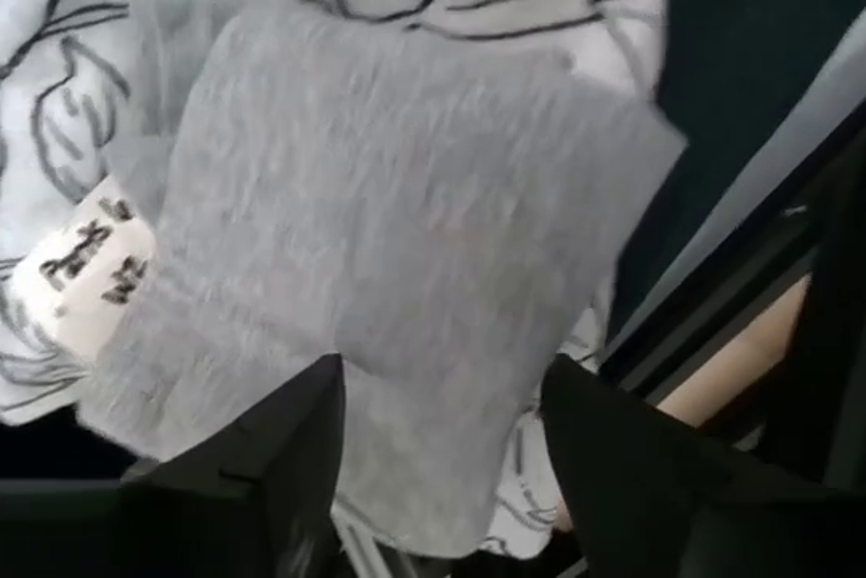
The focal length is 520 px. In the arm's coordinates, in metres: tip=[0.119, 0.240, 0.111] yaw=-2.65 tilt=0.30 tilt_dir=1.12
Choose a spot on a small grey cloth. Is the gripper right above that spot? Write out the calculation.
Small grey cloth: pixel (390, 241)
Where the gripper would land: (448, 341)
Error right in the picture ≈ -0.016 m
Error up in the picture ≈ 0.021 m
Picture right, in the arm's axes = (cos(yaw), sin(yaw)) = (cos(-2.65), sin(-2.65)) = (-0.882, -0.472)
Picture up, in the arm's axes = (-sin(yaw), cos(yaw)) = (0.472, -0.882)
Move = error right · picture right + error up · picture up = -0.016 · (-0.882, -0.472) + 0.021 · (0.472, -0.882) = (0.024, -0.011) m
New position = tip + move = (0.119, 0.240) + (0.024, -0.011) = (0.143, 0.229) m
Distance to move = √(0.024² + (-0.011)²) = 0.026 m
Lined up (within 0.02 m)? 0.026 ≥ 0.02, so no
